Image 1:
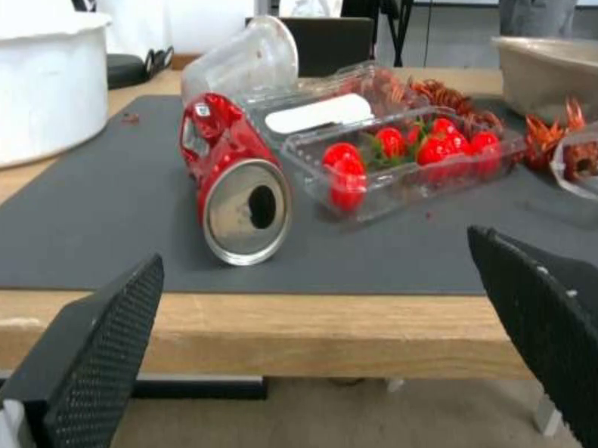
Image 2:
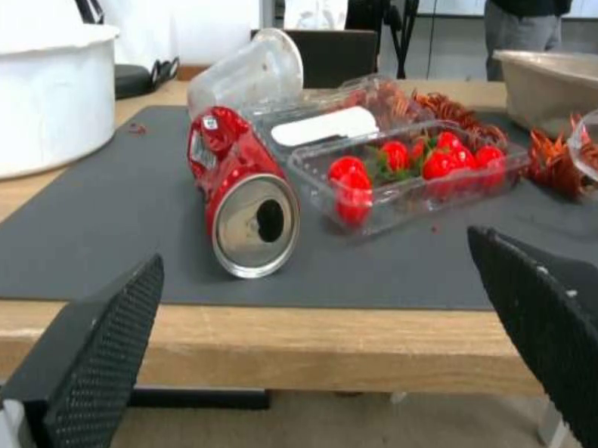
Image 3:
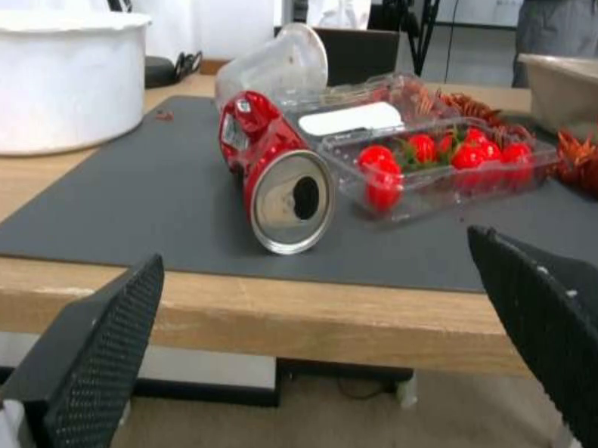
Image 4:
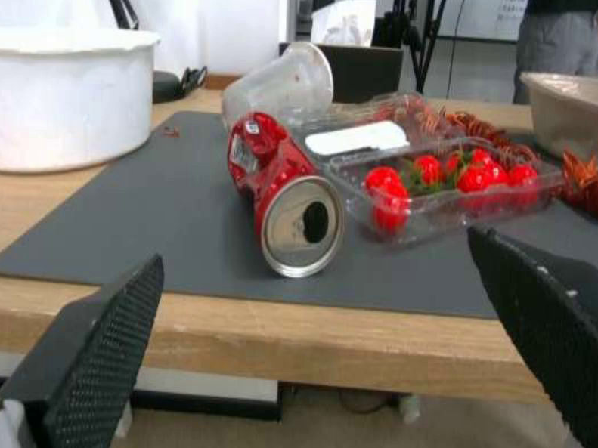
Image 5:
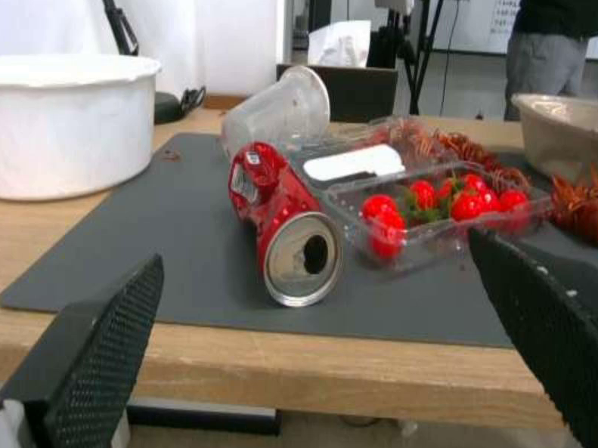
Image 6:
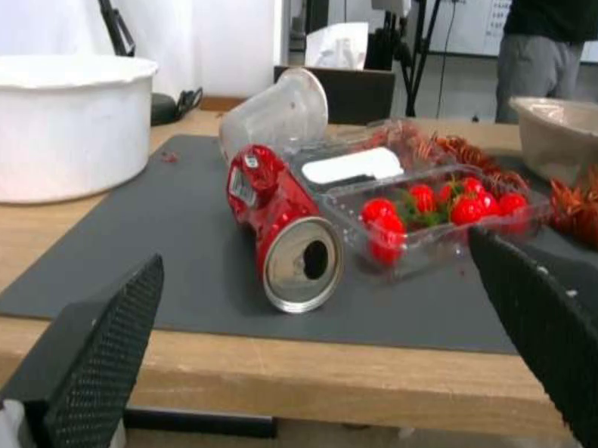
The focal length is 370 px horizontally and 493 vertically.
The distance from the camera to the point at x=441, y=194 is fourteen inches.
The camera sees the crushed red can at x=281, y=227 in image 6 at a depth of nine inches.
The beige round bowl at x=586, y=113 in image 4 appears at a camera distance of seventeen inches.
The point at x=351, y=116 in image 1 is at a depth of sixteen inches.
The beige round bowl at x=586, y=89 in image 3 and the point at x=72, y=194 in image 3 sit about twenty-one inches from each other.
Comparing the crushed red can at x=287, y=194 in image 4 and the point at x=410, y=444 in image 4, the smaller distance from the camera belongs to the crushed red can at x=287, y=194 in image 4.
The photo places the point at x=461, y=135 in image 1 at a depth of thirteen inches.
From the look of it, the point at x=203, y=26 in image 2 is twenty-eight inches from the camera.
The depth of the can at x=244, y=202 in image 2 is eight inches.
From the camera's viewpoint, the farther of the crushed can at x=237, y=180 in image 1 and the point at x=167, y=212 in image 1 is the point at x=167, y=212 in image 1.
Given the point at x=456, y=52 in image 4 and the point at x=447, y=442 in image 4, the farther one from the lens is the point at x=456, y=52 in image 4.
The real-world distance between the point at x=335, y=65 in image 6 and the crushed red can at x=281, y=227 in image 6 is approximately twenty-two inches.
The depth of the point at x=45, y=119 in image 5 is thirteen inches.
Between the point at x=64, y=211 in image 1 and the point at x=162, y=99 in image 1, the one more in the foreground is the point at x=64, y=211 in image 1.
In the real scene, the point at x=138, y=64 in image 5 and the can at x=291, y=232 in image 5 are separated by fourteen inches, point to point.
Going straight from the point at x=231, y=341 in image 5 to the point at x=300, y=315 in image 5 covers two inches.
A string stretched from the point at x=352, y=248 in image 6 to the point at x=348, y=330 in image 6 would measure four inches.
